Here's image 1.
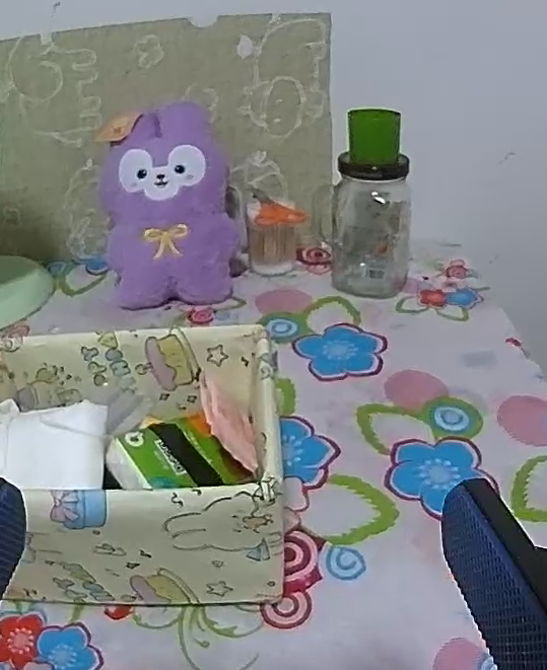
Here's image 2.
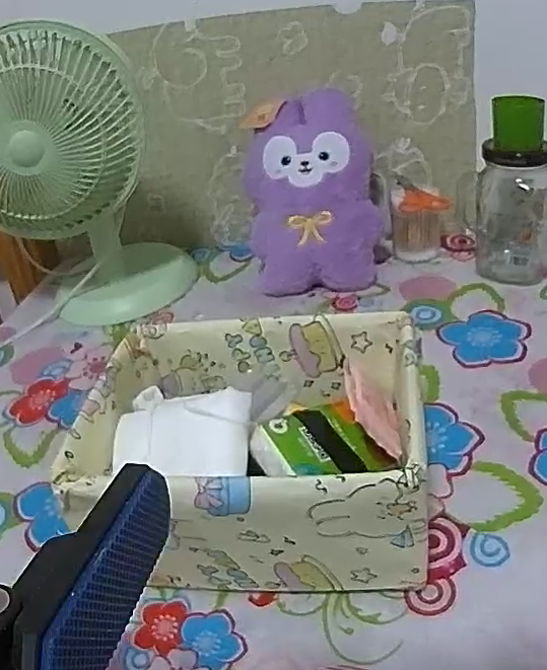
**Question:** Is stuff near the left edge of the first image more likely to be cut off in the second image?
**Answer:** no

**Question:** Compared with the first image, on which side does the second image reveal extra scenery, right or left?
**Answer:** left

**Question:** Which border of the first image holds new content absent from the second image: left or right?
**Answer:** right

